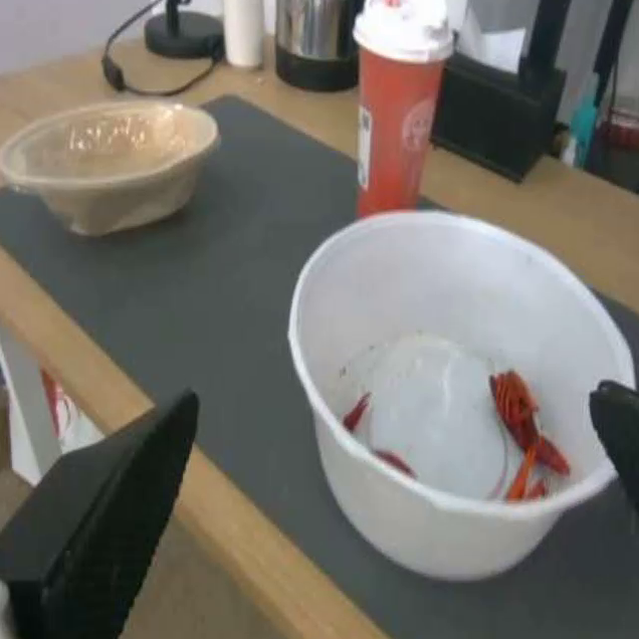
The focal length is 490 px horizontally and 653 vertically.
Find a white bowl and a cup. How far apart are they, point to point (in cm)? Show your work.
White bowl: at (453, 277), depth: about 44.2 cm
Cup: at (403, 34), depth: about 40.5 cm
Difference across the image: about 15.6 cm
Depth difference = 44.2 - 40.5 = 3.7 cm
Total distance = sqrt(difference across the image^2 + depth difference^2) = sqrt(15.6^2 + 3.7^2) = 16.0 cm
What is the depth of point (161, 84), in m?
0.79
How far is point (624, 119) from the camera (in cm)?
120.3
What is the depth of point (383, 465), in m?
0.26
